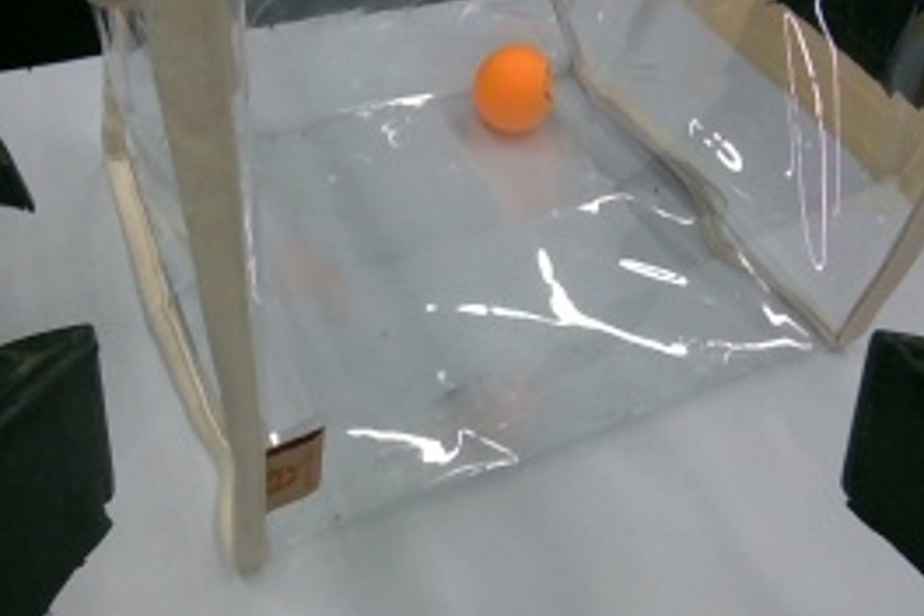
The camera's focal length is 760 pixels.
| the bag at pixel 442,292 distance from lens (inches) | 12.1 |
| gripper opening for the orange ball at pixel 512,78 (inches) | 1.4 |
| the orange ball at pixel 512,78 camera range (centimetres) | 34.5 |
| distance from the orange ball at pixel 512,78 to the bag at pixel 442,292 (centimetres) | 11.1 |
